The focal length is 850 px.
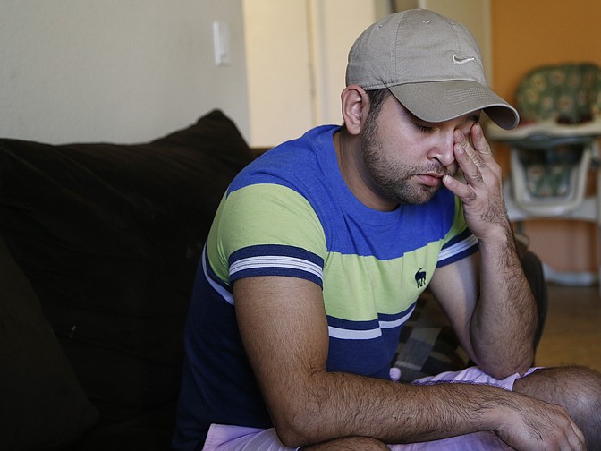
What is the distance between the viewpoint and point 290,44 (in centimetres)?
382

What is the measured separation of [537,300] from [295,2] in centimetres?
218

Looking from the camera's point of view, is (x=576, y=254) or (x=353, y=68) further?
(x=576, y=254)

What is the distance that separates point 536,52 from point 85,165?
11.0 ft

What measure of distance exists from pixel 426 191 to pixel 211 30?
4.61ft

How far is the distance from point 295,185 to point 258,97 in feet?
8.85

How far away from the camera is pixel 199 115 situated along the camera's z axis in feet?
8.13

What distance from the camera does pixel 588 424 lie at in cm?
139

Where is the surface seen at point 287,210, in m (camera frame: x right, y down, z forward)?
(-0.02, -0.02, 1.21)

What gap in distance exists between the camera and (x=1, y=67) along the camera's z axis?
5.66ft

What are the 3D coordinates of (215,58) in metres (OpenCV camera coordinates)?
(-0.26, -0.50, 2.56)

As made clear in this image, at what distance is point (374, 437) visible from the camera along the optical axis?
1.16 meters

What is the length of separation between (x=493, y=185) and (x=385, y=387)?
1.42 ft

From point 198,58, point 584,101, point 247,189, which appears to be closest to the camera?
point 247,189

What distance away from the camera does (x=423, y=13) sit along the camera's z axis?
1.35 meters

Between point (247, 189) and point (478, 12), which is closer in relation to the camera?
point (247, 189)

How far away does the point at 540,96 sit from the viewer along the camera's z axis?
4.23 meters

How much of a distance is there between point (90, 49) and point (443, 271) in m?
1.00

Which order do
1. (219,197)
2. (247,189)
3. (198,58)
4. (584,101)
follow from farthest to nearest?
(584,101)
(198,58)
(219,197)
(247,189)

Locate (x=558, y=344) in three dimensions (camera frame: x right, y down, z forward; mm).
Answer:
(995, 461, 3265)

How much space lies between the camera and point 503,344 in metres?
1.49

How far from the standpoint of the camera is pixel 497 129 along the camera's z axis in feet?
13.2
